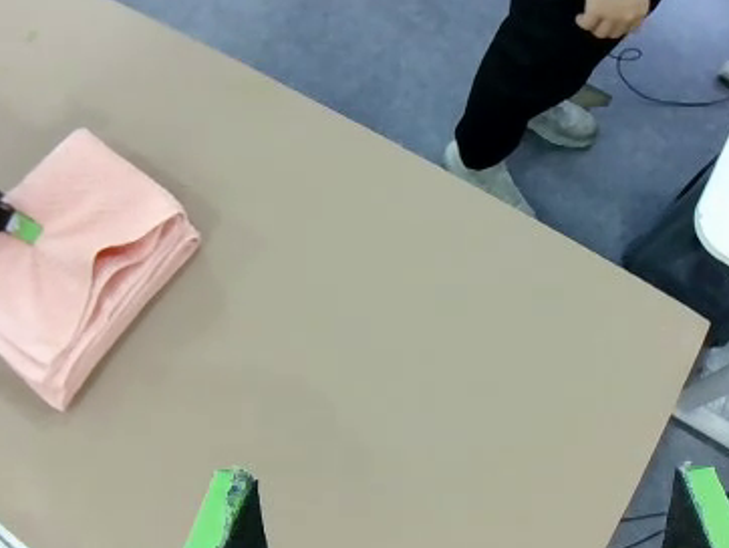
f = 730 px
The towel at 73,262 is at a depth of 72 centimetres.
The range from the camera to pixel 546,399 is 72 centimetres.
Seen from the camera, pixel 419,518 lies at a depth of 68 centimetres.
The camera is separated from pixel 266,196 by 81 centimetres.
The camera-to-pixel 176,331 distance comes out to 76 centimetres.
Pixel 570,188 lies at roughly 178 centimetres from the camera.
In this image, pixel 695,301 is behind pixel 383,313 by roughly 58 centimetres.
